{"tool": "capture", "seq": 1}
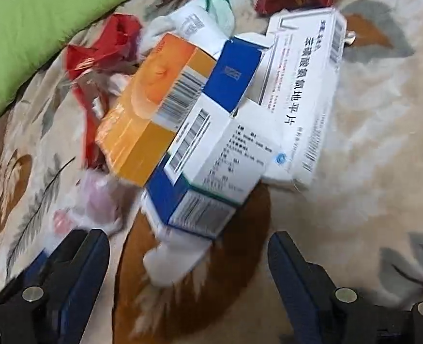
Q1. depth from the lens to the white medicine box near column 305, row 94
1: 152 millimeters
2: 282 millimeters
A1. 1

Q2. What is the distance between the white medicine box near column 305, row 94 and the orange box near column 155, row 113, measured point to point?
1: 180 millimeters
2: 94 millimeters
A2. 2

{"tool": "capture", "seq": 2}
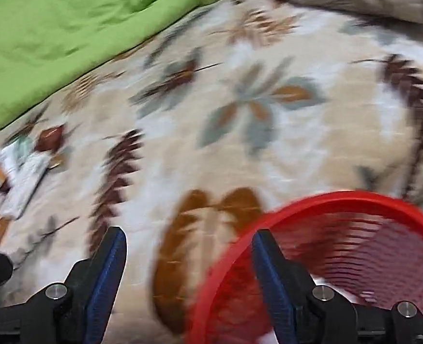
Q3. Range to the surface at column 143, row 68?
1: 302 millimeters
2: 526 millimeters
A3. 2

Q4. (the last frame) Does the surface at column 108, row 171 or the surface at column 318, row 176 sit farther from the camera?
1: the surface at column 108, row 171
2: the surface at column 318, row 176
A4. 1

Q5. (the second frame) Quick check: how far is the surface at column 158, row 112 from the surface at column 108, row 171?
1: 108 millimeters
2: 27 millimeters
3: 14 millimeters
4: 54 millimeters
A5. 1

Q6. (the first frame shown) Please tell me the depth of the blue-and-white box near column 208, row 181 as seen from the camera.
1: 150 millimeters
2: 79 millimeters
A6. 1

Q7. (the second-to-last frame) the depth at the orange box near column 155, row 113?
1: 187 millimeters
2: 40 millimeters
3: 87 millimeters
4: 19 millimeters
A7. 1

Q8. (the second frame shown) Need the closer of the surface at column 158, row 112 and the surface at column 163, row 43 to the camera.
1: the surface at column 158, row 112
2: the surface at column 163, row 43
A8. 1

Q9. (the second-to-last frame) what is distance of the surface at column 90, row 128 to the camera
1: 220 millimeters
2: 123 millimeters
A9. 1

